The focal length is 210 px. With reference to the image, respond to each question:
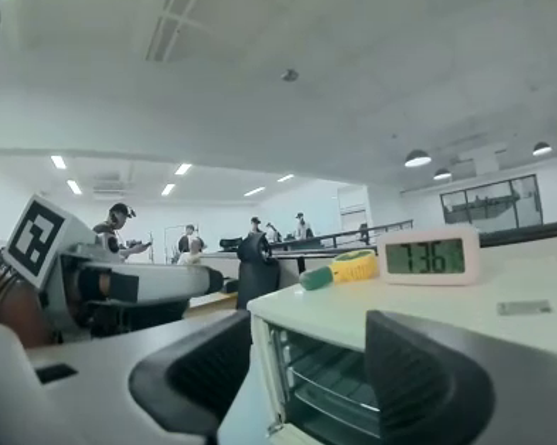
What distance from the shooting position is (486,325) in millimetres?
121

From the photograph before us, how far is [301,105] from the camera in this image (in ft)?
11.456

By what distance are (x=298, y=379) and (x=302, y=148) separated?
3570 millimetres

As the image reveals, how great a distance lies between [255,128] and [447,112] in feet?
13.374

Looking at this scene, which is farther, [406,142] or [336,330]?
[406,142]

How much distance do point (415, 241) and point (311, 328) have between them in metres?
0.173

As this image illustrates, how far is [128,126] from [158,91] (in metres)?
0.595

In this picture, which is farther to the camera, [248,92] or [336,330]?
[248,92]

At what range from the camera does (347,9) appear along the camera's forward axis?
5.726 ft

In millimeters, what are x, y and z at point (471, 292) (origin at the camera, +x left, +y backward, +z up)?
(-208, -177, -83)

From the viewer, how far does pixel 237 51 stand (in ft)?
7.869

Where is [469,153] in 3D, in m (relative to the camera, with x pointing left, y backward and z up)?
(-5.207, -4.323, 1.818)

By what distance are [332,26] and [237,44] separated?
1263 millimetres

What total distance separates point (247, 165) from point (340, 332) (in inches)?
116.98

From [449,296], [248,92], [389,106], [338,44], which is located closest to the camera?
[449,296]

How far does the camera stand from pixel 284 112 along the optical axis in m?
3.296

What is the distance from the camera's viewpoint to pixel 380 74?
275.9cm

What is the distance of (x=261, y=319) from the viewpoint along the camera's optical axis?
0.319 metres

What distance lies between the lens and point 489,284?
177mm

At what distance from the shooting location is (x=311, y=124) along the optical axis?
3.634 m

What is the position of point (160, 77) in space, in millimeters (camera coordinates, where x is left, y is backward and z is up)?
(1525, -2199, 1770)

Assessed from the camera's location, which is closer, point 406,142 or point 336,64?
point 336,64

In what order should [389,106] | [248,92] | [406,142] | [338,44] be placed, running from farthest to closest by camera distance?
[406,142] → [389,106] → [248,92] → [338,44]
